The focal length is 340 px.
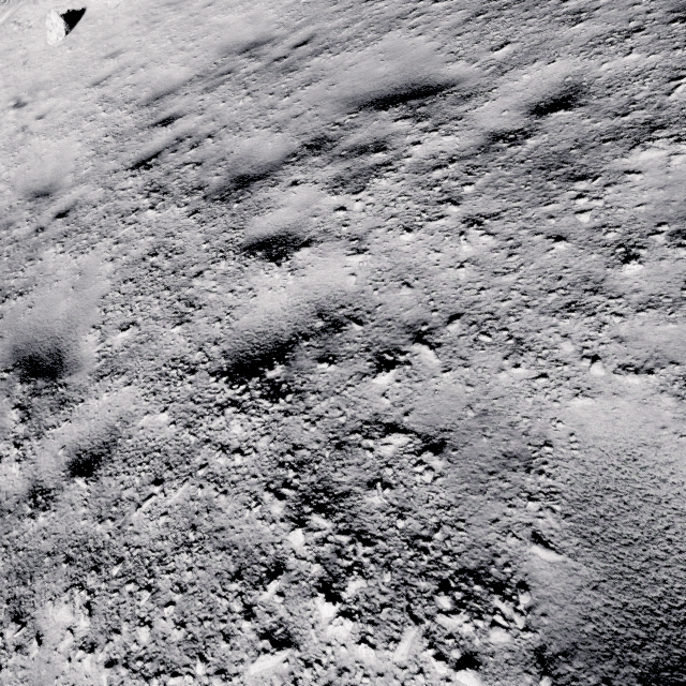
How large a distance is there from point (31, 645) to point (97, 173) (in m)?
5.61

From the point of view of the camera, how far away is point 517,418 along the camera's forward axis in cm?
151

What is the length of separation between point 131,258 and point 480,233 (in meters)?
3.29

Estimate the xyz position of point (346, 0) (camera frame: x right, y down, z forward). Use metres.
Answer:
(0.06, -5.22, 5.23)

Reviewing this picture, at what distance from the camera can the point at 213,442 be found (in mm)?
2059

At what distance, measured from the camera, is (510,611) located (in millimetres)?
1201

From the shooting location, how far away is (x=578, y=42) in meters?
2.74

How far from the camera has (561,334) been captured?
163cm

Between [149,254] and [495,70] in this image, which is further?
[149,254]

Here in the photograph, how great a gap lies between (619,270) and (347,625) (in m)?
2.02

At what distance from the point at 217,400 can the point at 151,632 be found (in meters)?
1.16

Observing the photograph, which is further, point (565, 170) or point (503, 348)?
point (565, 170)

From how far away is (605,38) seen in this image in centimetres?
265

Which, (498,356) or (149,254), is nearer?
(498,356)

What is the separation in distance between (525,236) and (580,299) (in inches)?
20.7

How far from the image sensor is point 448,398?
1.67 m

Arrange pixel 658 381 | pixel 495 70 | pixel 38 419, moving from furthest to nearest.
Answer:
pixel 495 70
pixel 38 419
pixel 658 381

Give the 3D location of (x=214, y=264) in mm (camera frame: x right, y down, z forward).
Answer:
(-1098, -676, 2941)

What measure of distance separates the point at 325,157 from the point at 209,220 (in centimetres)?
126

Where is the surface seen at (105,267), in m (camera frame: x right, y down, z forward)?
(-2.47, -0.79, 3.57)

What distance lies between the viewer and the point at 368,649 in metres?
1.29

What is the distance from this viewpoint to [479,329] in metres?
1.80

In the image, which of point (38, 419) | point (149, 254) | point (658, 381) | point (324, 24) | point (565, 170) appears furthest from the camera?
point (324, 24)
